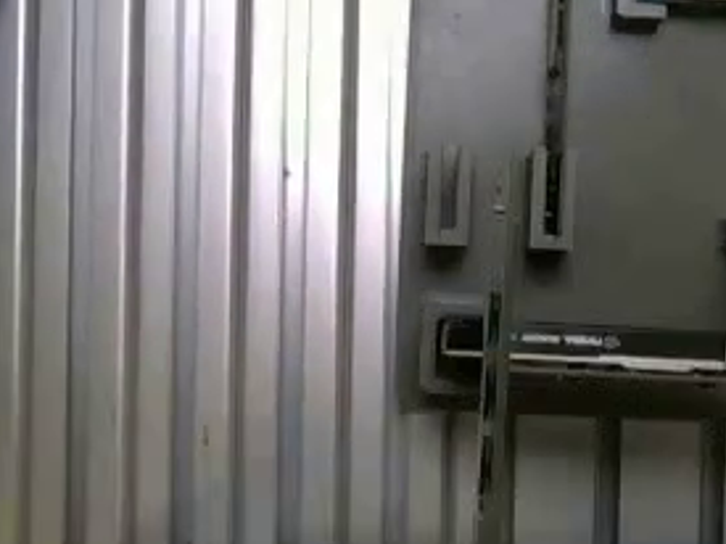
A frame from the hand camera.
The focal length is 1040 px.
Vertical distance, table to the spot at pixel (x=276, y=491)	0.000 meters.
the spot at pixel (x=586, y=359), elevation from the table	0.079 meters.
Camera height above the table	0.388 meters.
